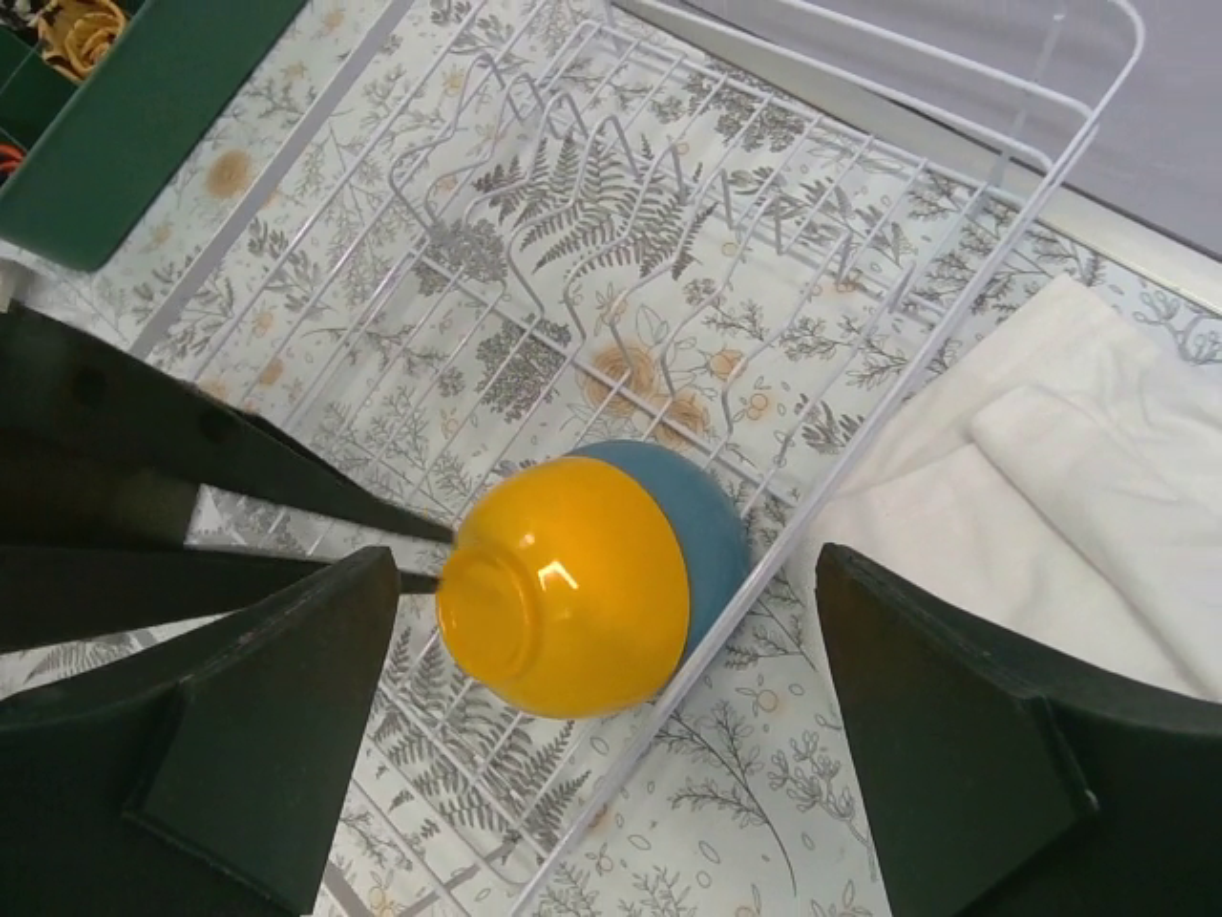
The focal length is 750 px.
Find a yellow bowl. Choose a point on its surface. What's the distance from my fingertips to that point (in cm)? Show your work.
Where the fingertips would meet: at (604, 563), depth ~ 14.9 cm
Yellow bowl: at (562, 597), depth ~ 27.1 cm
Ahead = object depth - fingertip depth = 27.1 - 14.9 = 12.2 cm
Right of the fingertips ~ -1.6 cm
Down from the fingertips ~ 2.8 cm
Total distance = sqrt(ahead**2 + right**2 + down**2) = sqrt(12.2**2 + (-1.6)**2 + 2.8**2) = 12.6 cm
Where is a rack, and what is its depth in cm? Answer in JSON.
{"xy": [516, 268], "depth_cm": 43.9}
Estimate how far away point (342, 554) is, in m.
0.428
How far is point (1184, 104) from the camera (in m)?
0.288
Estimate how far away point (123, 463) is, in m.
0.175
